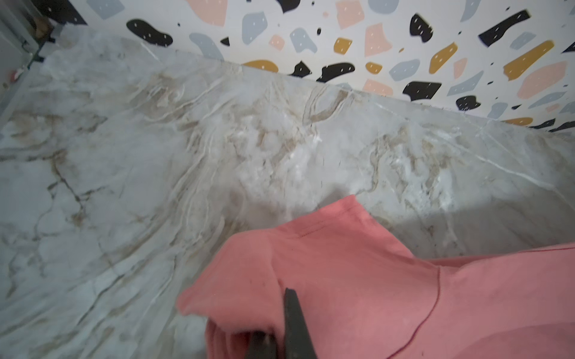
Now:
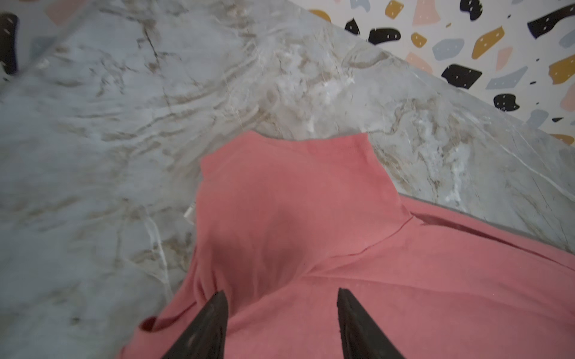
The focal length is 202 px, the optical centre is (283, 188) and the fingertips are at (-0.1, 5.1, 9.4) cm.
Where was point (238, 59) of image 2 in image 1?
[185, 163]
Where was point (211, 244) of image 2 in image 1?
out of view
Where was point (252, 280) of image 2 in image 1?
out of view
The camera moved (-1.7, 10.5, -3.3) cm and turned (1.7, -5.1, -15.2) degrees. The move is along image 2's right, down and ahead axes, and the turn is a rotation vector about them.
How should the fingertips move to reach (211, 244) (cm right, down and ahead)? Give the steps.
Match in image 1: out of view, so can't triangulate
Depth ≈ 14.7 cm
Right of the camera ≈ -5.3 cm
Down from the camera ≈ 3.9 cm
Offset = (right, down, depth) - fingertips = (-5.3, 3.9, 14.7) - (-0.1, 5.1, 9.4) = (-5.2, -1.2, 5.3) cm
If I closed now, would that point be between the fingertips? no
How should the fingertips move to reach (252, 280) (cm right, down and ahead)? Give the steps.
Match in image 1: out of view, so can't triangulate
Depth ≈ 14.5 cm
Right of the camera ≈ -2.3 cm
Down from the camera ≈ 6.2 cm
Offset = (right, down, depth) - fingertips = (-2.3, 6.2, 14.5) - (-0.1, 5.1, 9.4) = (-2.2, 1.1, 5.1) cm
If I closed now, would that point be between the fingertips? no
